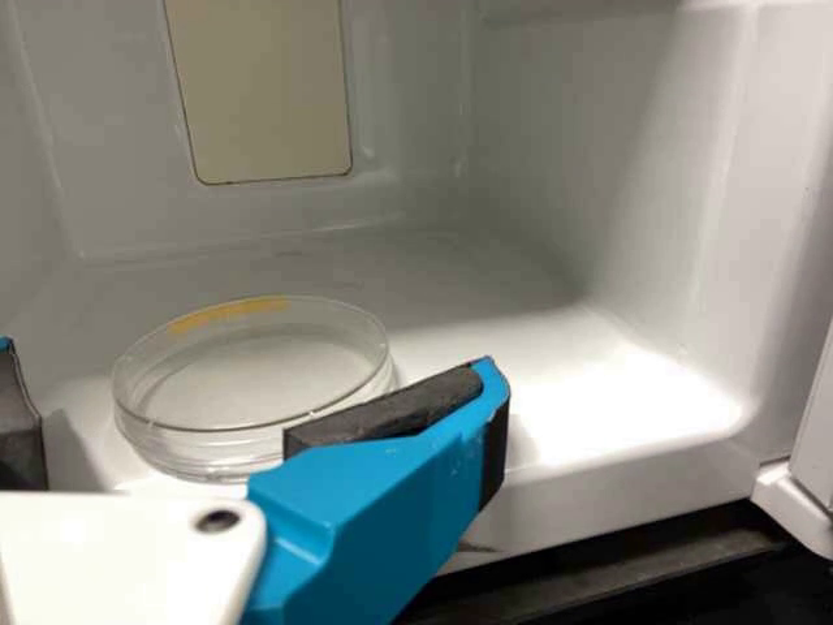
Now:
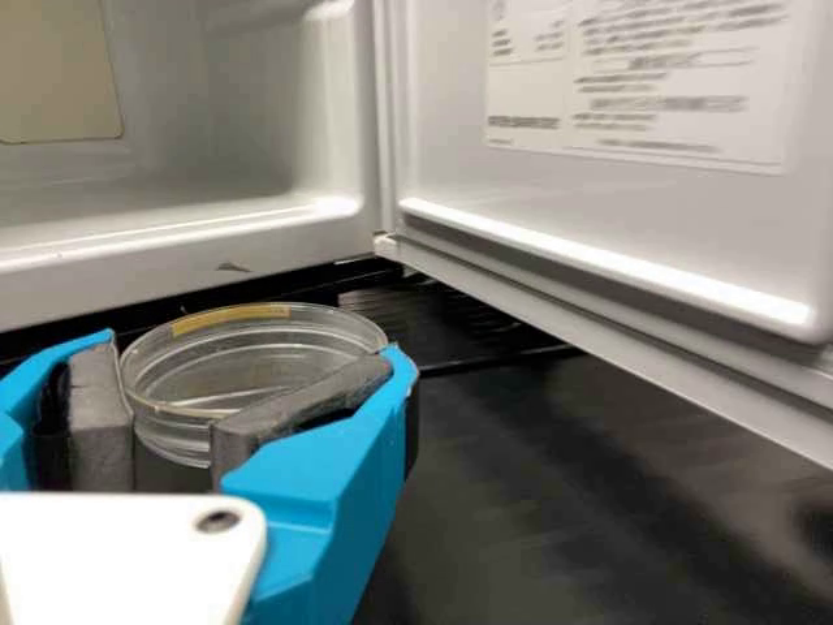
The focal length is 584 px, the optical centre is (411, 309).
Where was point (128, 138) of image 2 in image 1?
[357, 176]
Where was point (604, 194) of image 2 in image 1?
out of view
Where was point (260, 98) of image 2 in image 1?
[551, 139]
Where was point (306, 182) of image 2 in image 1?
[615, 306]
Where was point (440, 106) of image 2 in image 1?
out of view
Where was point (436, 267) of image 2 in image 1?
out of view
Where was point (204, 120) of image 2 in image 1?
[459, 152]
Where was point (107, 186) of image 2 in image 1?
[320, 250]
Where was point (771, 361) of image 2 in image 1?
out of view
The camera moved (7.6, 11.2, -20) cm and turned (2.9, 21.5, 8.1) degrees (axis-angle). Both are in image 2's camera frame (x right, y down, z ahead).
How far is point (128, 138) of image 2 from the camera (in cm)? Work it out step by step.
Match in image 1: (357, 176)
Lens distortion: small
With the camera's turn undone = (357, 176) rotated by (-2.9, -21.5, -8.1) degrees = (100, 220)
Shift in y = 220 - 138 = 82 px
Pixels from centre = 220 - 309 = -89 px
Depth = (focal length * move down - pixels from centre * move ahead) / shift = (584 * 11.2 - (-89) * (-20)) / 82 = (6540.8 - 1780) / 82 = 4760.8 / 82 = 58.1 cm
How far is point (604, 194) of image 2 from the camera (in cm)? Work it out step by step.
Match in image 1: out of view, so can't triangulate
Estimated depth ≈ 23.3 cm
